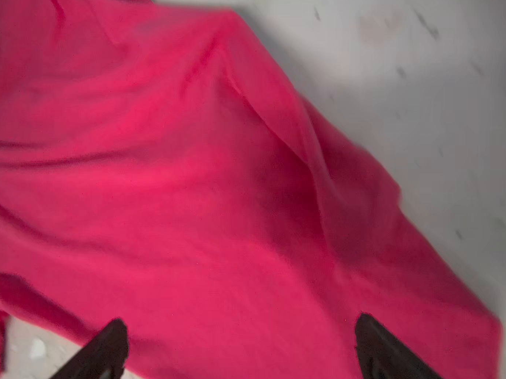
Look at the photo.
### Would moving the gripper 320 millimeters in its pointing direction leave it still before the pink cloth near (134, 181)? (yes/no)
no

### Left of the end effector or right of it, where's the pink cloth?
left

